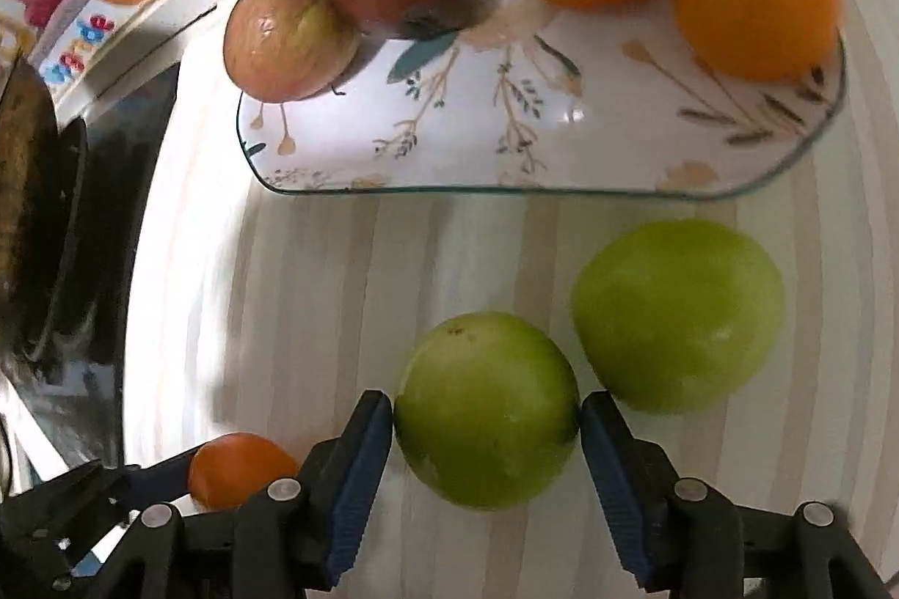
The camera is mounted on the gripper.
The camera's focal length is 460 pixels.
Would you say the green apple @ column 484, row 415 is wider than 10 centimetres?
No
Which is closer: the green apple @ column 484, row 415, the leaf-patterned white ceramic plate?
The green apple
